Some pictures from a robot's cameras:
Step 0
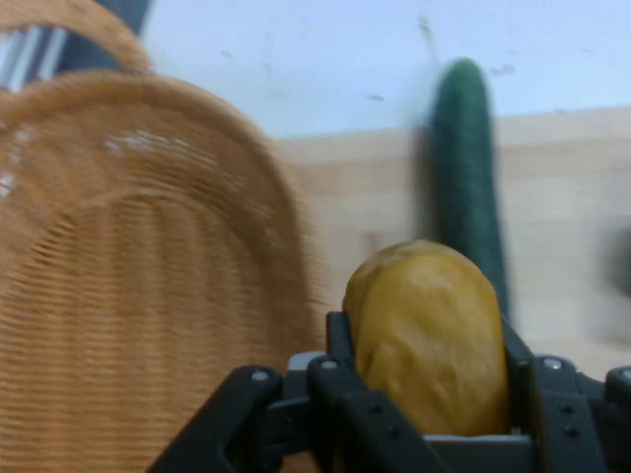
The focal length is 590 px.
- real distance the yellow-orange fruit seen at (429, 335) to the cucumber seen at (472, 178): 21.5 centimetres
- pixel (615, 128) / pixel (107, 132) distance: 30.7 centimetres
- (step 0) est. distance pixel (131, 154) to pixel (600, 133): 28.8 centimetres
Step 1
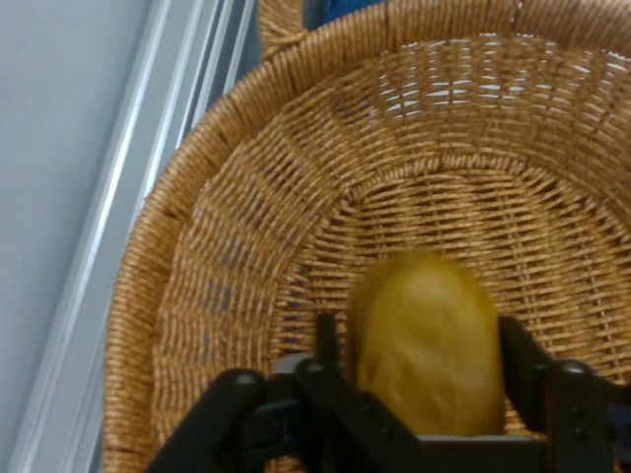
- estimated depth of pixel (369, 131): 28.4 centimetres
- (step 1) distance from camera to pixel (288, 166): 27.9 centimetres
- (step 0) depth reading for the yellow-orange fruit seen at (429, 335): 14.6 centimetres
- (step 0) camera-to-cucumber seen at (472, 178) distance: 34.4 centimetres
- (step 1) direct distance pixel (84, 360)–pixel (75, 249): 7.8 centimetres
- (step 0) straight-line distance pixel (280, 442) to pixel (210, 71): 34.3 centimetres
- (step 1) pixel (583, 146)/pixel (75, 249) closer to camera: pixel (583, 146)
